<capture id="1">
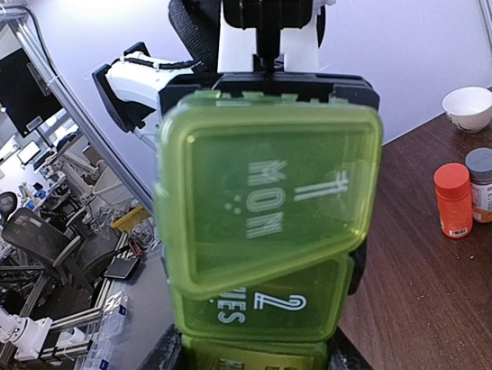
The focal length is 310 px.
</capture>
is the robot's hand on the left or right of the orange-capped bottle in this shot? Left
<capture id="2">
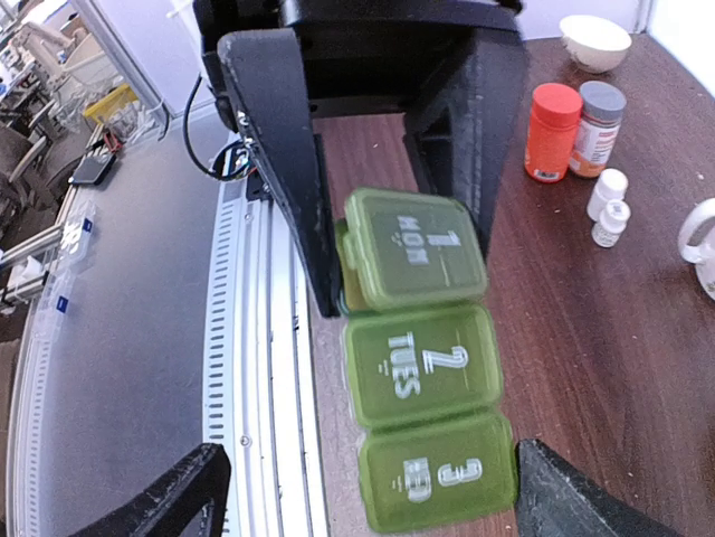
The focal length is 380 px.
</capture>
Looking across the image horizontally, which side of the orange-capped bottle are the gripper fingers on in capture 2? Left
